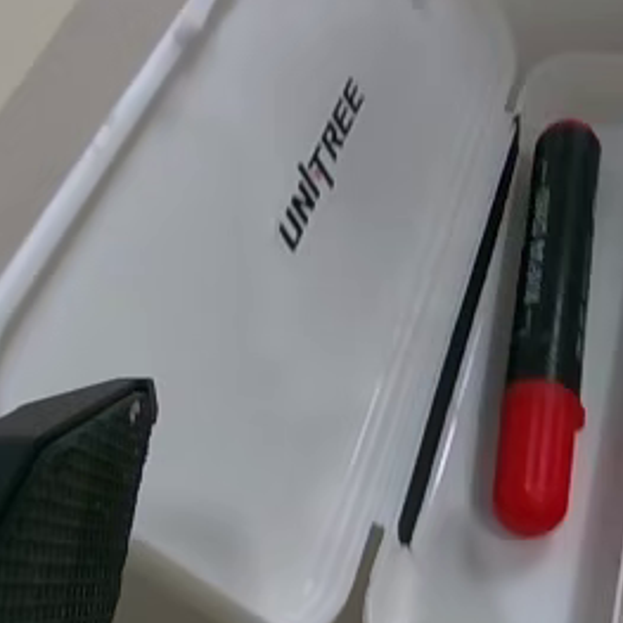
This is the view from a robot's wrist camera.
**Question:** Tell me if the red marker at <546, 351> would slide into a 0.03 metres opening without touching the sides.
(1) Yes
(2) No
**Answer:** 1

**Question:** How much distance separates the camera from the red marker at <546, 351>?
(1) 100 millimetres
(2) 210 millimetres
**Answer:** 2

